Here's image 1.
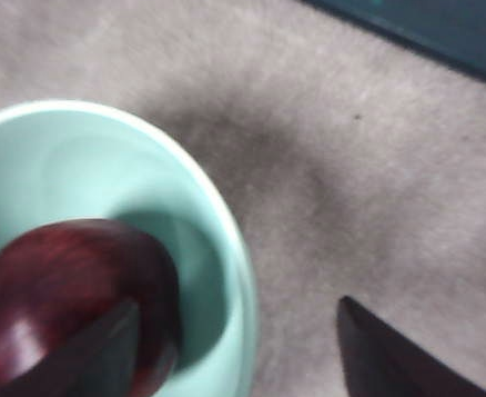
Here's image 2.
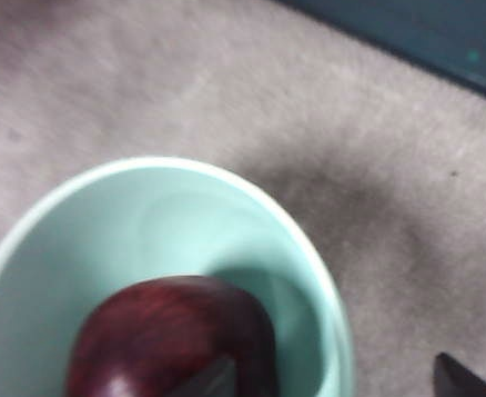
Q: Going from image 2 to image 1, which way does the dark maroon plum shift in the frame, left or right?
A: left
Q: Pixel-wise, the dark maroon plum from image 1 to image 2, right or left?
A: right
